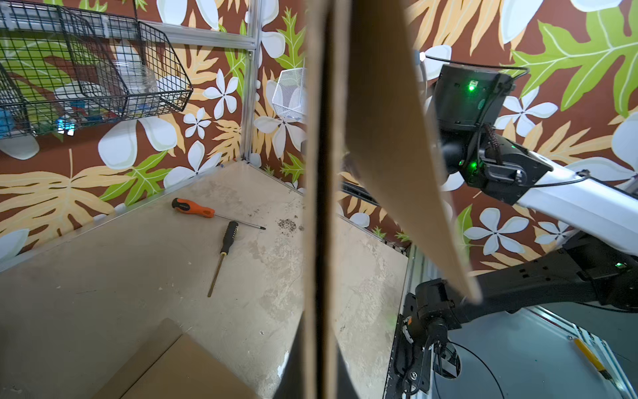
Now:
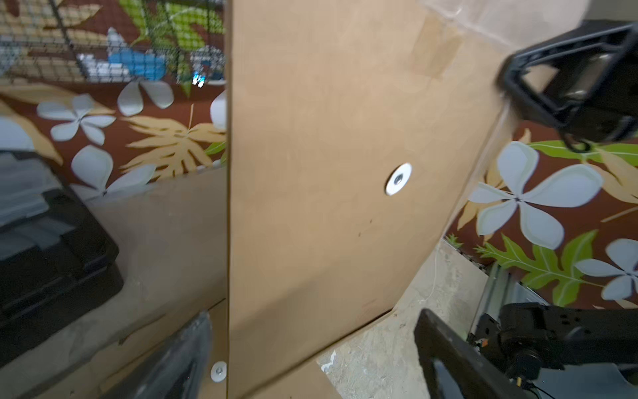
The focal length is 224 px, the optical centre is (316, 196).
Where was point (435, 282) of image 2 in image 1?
[366, 277]
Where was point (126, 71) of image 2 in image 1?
out of view
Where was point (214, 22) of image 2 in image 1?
[80, 54]
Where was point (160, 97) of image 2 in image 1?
[19, 148]
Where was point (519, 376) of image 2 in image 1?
[436, 341]
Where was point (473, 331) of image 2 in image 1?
[401, 312]
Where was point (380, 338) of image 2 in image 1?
hidden
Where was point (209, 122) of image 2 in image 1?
[100, 164]
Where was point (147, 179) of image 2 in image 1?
[17, 248]
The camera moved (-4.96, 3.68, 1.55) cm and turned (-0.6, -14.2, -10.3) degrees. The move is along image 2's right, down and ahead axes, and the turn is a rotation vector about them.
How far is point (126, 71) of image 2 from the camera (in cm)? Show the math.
In image 1: out of view, so can't triangulate
Estimated depth ≈ 32.3 cm
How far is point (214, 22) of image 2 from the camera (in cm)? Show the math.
In image 1: (80, 54)
Lens distortion: small, but non-square pixels can throw off triangulation
Estimated depth ≈ 47.6 cm
